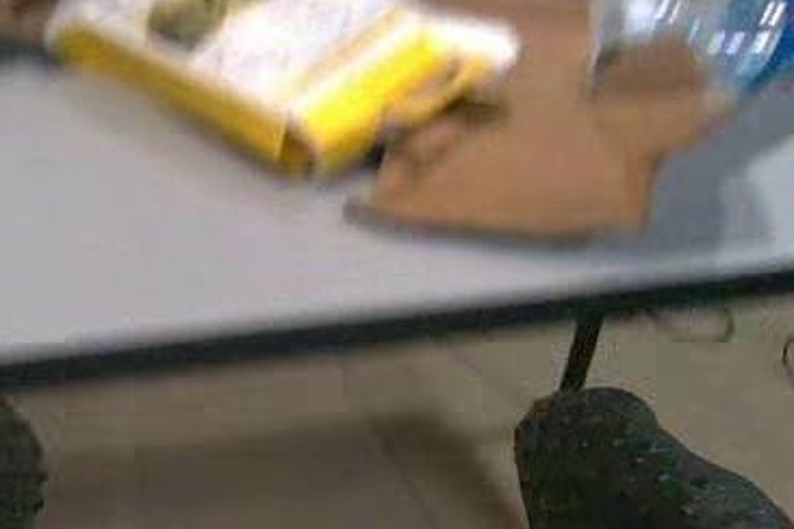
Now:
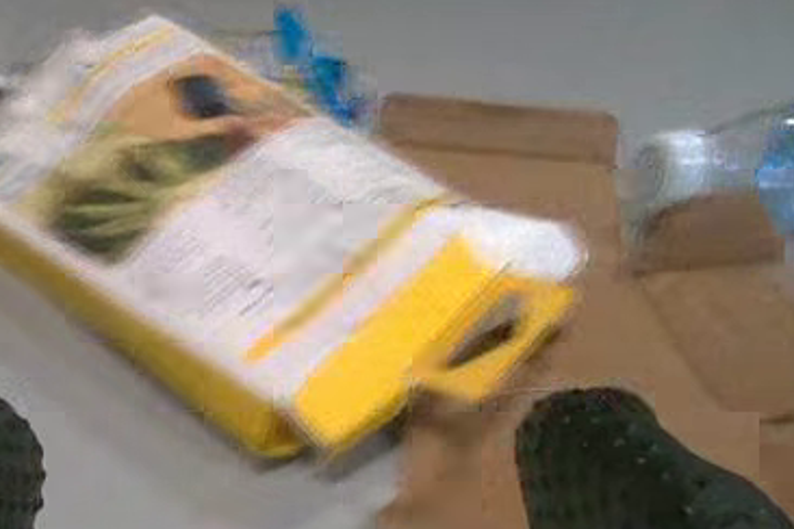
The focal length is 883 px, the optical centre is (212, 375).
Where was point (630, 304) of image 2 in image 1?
[575, 109]
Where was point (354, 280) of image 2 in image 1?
[352, 57]
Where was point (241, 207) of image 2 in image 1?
[280, 16]
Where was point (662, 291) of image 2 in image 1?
[604, 103]
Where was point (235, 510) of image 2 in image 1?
[257, 189]
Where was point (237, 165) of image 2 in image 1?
out of view
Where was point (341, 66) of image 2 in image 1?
out of view
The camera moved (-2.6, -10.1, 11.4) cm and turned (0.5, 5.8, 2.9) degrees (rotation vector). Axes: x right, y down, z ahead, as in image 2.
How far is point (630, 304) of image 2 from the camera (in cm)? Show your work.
In image 1: (575, 109)
Lens distortion: small
Without the rotation = (575, 109) rotated by (-0.5, -5.8, -2.9) degrees = (461, 111)
Disparity in y = 111 - 304 = -193 px
Pixels from centre = 111 - 375 = -264 px
Depth = (focal length × move down - pixels from centre × move ahead) / disparity = (883 × (-10.1) - (-264) × 11.4) / (-193) = (-8918.3 - (-3009.6)) / (-193) = -5908.7 / (-193) = 30.6 cm
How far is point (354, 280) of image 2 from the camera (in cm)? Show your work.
In image 1: (352, 57)
Lens distortion: small
Without the rotation = (352, 57) rotated by (-0.5, -5.8, -2.9) degrees = (245, 64)
Disparity in y = 64 - 280 = -216 px
Pixels from centre = 64 - 375 = -311 px
Depth = (focal length × move down - pixels from centre × move ahead) / disparity = (883 × (-10.1) - (-311) × 11.4) / (-216) = (-8918.3 - (-3545.4)) / (-216) = -5372.9 / (-216) = 24.9 cm
